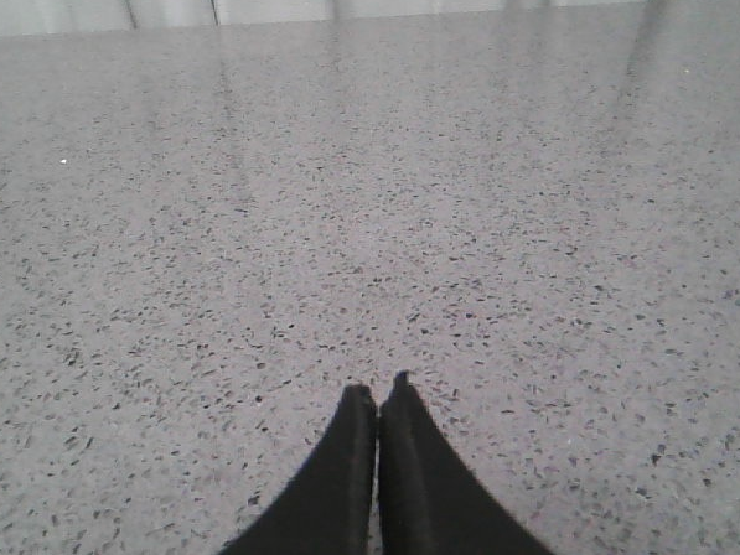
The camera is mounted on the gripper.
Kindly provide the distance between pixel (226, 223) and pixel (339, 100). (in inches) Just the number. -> 6.1
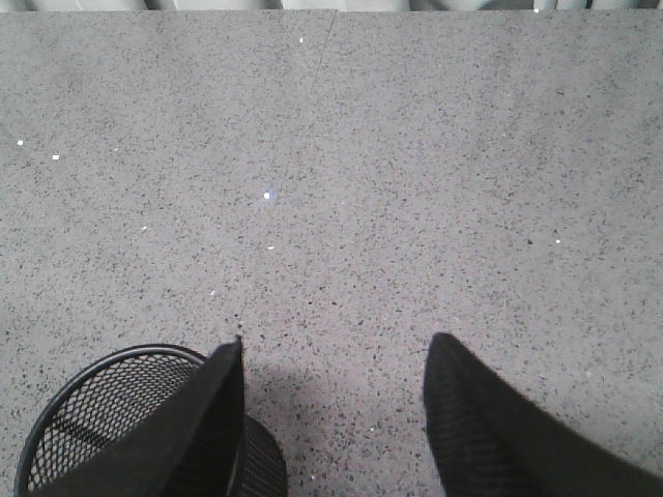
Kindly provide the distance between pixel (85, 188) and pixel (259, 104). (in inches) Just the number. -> 6.4
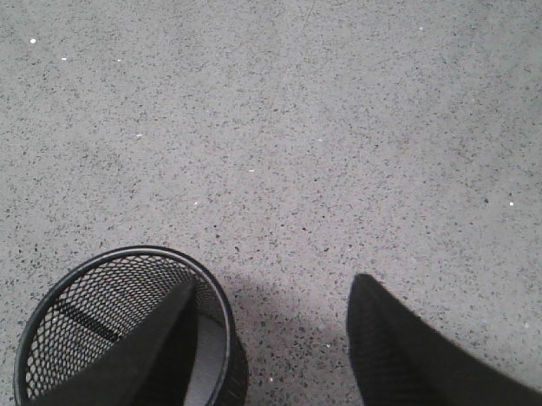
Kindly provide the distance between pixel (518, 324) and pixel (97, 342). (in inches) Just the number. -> 9.8
